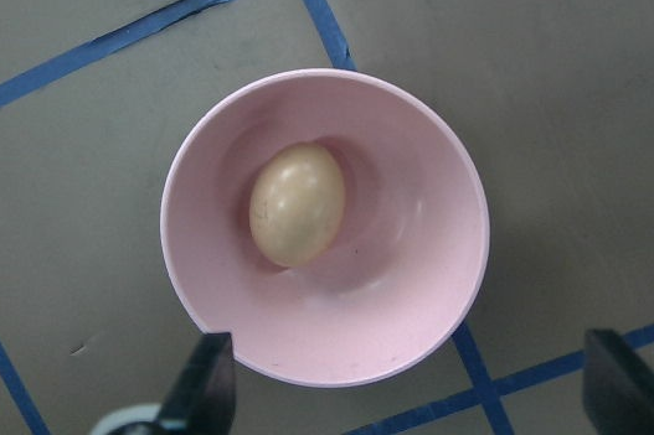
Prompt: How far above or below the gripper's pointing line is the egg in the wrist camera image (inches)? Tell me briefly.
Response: Approximately 0.8 inches up.

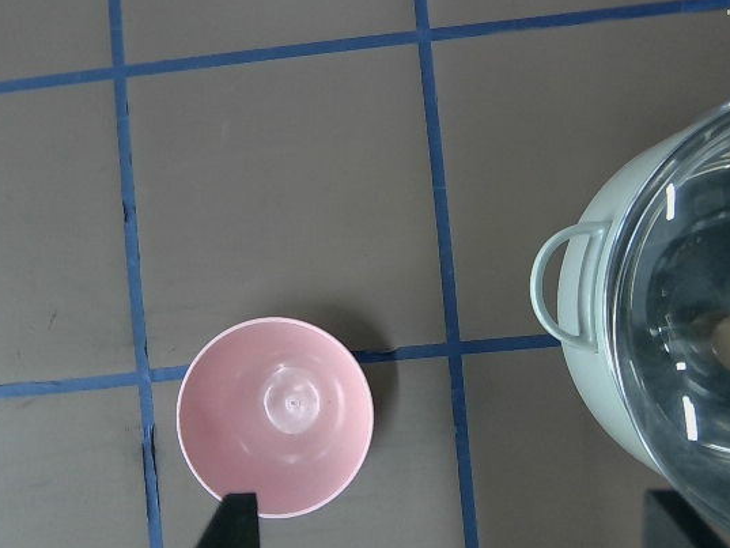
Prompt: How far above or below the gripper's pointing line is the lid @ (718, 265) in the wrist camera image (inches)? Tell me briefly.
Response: Approximately 1.6 inches up.

